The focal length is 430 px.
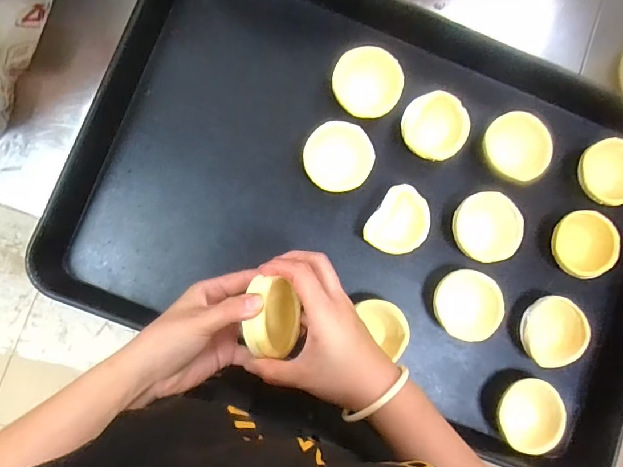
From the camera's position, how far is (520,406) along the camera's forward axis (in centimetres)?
44.2

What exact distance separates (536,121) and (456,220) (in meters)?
0.140

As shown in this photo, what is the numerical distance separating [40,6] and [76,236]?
0.690ft

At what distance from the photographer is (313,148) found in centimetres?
43.8

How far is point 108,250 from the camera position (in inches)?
16.96

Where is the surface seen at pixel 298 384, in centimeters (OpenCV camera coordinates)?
(-1.0, 11.3, 31.9)

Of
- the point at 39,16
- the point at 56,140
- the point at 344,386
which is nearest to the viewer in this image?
the point at 344,386

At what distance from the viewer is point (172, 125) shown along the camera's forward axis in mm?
447

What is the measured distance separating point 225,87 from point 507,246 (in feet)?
1.113

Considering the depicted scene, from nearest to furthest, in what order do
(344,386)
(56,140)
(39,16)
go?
(344,386), (39,16), (56,140)

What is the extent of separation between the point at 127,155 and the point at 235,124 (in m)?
0.117

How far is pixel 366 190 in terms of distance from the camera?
0.465m

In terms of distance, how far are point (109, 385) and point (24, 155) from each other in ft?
0.897

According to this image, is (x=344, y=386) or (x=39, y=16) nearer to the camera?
(x=344, y=386)

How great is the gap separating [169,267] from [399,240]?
0.784 ft

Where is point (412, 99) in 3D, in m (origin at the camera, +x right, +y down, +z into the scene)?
(0.108, -0.144, 0.463)

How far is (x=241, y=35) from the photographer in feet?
1.486

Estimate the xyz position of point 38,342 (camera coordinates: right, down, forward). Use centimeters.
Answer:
(-80.6, 32.2, 123.7)

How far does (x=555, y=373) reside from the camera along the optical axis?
1.499ft

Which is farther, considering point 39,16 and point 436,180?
point 436,180

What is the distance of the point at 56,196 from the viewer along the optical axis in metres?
0.380

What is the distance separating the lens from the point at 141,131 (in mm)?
443
